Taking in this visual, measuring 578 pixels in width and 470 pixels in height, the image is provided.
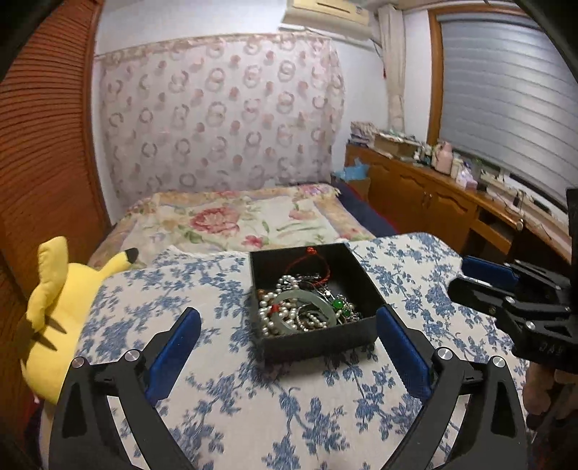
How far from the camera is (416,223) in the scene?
1442 mm

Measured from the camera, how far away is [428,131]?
4.938ft

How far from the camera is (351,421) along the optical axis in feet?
0.499

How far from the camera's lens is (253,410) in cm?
16.2

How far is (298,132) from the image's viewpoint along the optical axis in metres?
1.908

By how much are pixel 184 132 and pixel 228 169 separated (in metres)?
0.554

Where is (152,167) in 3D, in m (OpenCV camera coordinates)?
(-1.235, -0.711, 1.660)

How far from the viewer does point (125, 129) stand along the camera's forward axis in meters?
1.370

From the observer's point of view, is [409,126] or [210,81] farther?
[409,126]

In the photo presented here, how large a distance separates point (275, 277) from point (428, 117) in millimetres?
2093

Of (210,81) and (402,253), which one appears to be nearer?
(402,253)

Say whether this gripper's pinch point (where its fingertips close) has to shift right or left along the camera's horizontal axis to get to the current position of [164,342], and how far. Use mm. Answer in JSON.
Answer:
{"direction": "left", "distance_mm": 52}

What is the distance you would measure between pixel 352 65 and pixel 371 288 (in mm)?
2402

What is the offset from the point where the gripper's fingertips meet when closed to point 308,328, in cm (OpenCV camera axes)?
(2.2, 5.6, 10.2)

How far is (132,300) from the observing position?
0.257 metres

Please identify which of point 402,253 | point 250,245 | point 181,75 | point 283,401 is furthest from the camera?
point 181,75

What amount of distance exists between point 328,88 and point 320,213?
1.467 m

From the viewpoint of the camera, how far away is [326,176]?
7.241 ft

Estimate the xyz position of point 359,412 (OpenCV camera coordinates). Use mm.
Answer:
(67, 157, 159)

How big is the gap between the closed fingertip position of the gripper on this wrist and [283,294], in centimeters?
11.5

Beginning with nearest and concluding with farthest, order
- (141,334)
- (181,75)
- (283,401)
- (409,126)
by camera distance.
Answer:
1. (283,401)
2. (141,334)
3. (181,75)
4. (409,126)

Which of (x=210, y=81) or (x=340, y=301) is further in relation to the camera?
(x=210, y=81)

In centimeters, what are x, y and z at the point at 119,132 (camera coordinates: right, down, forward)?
(-151.5, -101.7, 135.1)

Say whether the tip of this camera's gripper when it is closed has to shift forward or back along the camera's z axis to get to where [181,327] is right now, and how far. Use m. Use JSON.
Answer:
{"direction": "back", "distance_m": 0.041}

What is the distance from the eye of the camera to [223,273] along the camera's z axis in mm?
321

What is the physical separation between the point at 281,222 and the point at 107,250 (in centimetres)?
83.2

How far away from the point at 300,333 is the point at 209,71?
2.088m
